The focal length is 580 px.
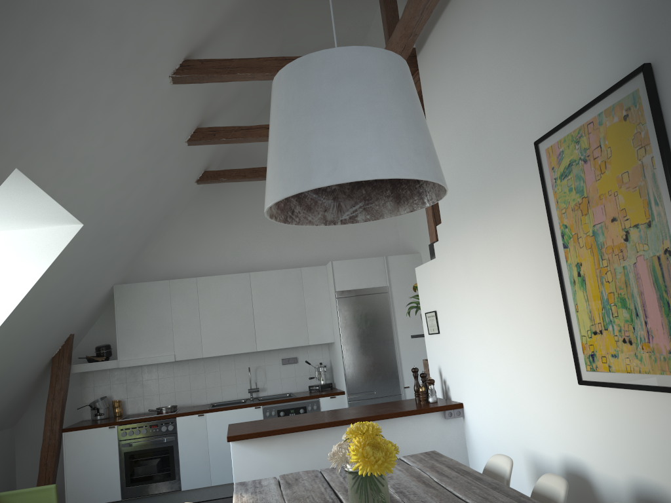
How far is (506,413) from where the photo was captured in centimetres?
352

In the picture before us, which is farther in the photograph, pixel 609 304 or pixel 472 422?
pixel 472 422

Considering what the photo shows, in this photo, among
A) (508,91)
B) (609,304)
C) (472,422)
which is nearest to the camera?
(609,304)

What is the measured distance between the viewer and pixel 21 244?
4.46 m

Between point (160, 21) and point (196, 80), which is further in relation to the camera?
point (196, 80)

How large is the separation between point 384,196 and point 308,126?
2.13ft

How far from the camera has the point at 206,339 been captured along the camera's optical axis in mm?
6504

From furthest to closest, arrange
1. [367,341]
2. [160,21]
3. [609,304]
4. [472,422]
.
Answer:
[367,341] > [472,422] > [160,21] > [609,304]

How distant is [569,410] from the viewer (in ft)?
9.30

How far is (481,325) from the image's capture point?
148 inches

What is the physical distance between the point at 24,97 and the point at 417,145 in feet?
6.64

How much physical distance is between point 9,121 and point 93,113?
0.75 meters

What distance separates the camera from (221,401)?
6.85 metres

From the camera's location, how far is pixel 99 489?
581cm

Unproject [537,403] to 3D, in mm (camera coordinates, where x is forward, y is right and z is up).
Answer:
(3132, 1089, -821)

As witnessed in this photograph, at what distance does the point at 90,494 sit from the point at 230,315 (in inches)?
89.1

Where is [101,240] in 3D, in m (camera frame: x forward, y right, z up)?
(5.16, -2.07, 0.10)

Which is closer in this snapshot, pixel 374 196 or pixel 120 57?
pixel 374 196

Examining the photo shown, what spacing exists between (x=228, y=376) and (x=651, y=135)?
5720 millimetres

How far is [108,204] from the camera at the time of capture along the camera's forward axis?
4760 millimetres

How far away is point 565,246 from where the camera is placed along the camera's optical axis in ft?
8.84

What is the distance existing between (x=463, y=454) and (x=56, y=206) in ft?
11.0

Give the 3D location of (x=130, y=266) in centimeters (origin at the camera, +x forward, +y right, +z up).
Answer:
(662, -233, -18)
